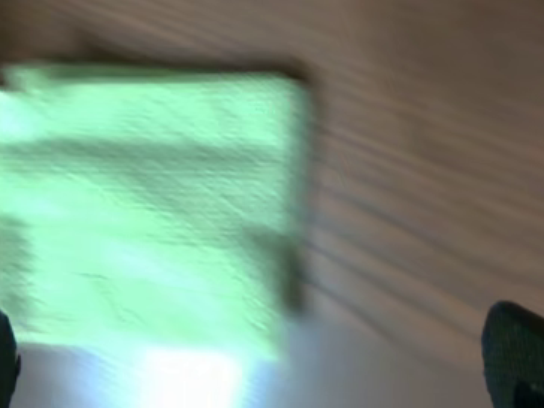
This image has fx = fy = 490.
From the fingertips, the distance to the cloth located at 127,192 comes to 13.5 cm.
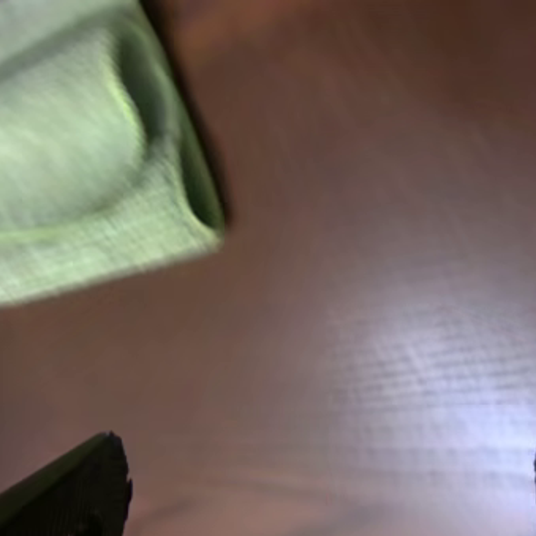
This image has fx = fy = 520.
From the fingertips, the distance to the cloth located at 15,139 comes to 18.8 cm.
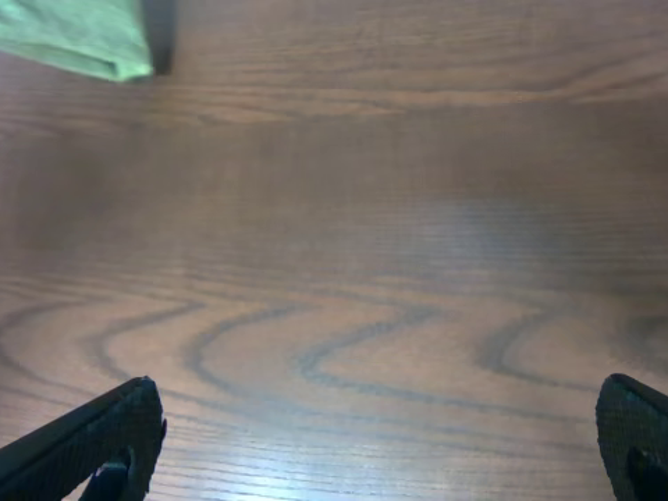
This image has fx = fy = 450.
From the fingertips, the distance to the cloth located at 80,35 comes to 44.6 cm.
